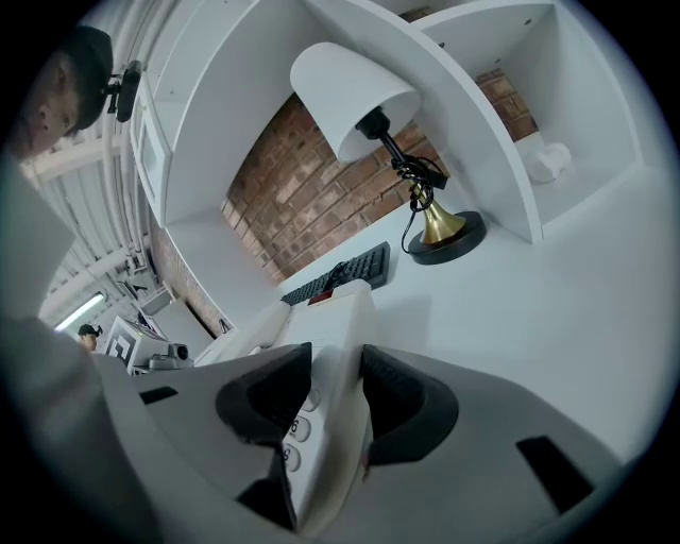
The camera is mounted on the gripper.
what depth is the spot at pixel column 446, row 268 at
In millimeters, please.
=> It's roughly 188mm from the lens.
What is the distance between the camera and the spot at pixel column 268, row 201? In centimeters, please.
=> Roughly 55.3cm from the viewpoint.
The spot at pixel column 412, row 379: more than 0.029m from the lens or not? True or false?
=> True.
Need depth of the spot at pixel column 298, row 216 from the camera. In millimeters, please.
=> It's roughly 541mm from the lens.
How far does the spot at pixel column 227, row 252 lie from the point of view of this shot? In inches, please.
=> Roughly 21.2in.
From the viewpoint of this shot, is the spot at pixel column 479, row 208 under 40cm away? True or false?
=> True.
